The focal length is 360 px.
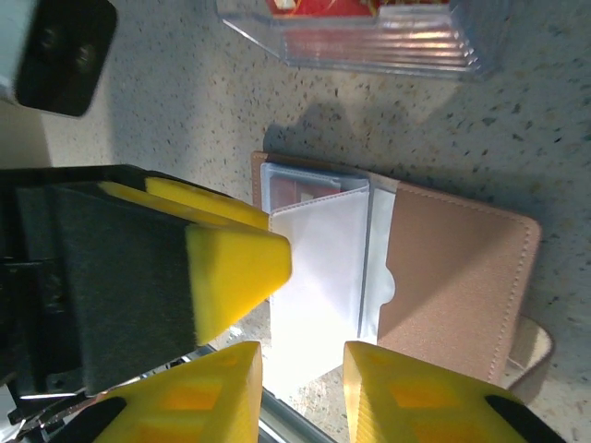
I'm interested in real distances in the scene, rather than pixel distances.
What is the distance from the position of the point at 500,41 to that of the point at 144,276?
0.14 metres

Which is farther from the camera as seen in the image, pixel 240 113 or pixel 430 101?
pixel 240 113

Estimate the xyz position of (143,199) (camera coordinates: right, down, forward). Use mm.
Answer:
(-44, -7, 104)

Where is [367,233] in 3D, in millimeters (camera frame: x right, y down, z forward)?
(34, 4, 176)

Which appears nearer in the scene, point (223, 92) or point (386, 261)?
point (386, 261)

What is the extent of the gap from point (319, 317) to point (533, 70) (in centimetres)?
13.0

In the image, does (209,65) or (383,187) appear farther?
(209,65)

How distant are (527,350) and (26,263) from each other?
178 mm

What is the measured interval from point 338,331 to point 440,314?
53 millimetres

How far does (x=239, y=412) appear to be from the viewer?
6.5 cm

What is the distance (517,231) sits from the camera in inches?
4.95

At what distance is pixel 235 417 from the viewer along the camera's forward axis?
0.06 m

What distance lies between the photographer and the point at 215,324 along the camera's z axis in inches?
4.04

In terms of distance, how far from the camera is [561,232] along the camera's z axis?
0.428ft

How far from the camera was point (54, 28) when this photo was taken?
0.11m

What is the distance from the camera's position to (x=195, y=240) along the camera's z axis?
97 mm

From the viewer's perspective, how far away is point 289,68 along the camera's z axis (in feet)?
0.63
